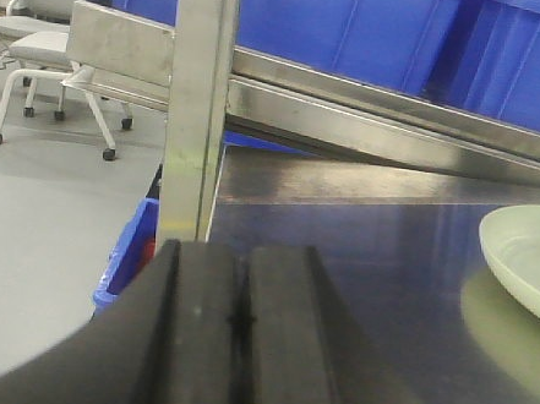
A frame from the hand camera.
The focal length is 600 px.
Along the viewing direction, how far away is the steel upright post near column 206, row 56? Use a full sentence. Answer: The camera is separated from the steel upright post near column 206, row 56 by 619 millimeters.
Along the viewing direction, how far away is pixel column 44, row 241? Use a full sentence. Answer: The camera is separated from pixel column 44, row 241 by 1574 millimeters.
Along the viewing direction, how far away is pixel column 190, row 387? Use a full sentence. Answer: The camera is separated from pixel column 190, row 387 by 79 millimeters.
Along the viewing direction, how far away is pixel column 232, row 76? Use a full sentence. Answer: The camera is separated from pixel column 232, row 76 by 657 millimeters.
Along the viewing direction, how far away is pixel column 538, row 126? Use a full sentence. Answer: The camera is separated from pixel column 538, row 126 by 753 millimeters.
Along the viewing direction, how far away is pixel column 434, row 327? Use a full sentence. Answer: The camera is separated from pixel column 434, row 327 by 390 millimeters.
